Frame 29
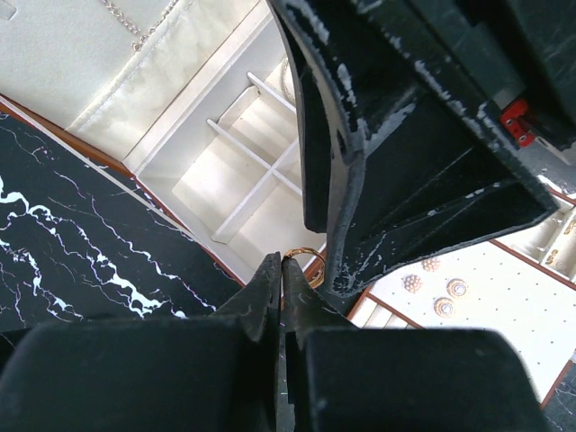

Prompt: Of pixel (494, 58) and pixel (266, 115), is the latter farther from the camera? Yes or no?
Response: yes

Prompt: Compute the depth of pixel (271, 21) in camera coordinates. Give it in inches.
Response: about 11.8 inches

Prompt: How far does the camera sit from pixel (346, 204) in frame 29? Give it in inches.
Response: about 3.8 inches

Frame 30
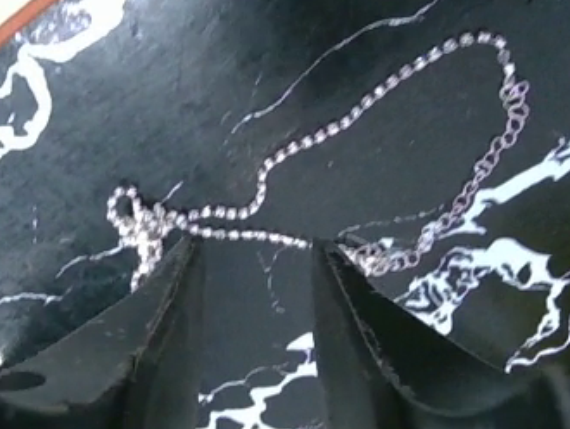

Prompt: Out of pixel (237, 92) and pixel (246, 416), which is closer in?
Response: pixel (237, 92)

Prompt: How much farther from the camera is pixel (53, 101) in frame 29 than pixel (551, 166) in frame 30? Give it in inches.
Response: 2.4 inches

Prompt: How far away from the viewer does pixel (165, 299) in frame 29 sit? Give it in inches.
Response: about 13.7 inches

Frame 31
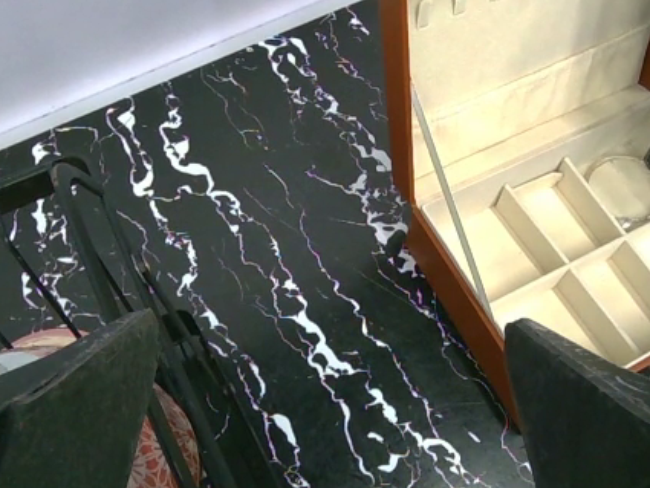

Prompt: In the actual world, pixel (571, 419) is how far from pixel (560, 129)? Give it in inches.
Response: about 15.6 inches

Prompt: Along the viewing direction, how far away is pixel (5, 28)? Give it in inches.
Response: about 19.1 inches

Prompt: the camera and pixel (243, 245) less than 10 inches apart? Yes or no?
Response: no

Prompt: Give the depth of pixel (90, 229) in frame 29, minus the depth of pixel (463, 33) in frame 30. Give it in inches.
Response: 8.3 inches

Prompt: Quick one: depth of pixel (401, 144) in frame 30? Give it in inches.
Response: about 7.2 inches

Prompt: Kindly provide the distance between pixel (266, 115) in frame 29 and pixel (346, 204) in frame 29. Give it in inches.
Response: about 10.9 inches

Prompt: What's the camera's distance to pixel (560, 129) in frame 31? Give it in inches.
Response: about 18.0 inches

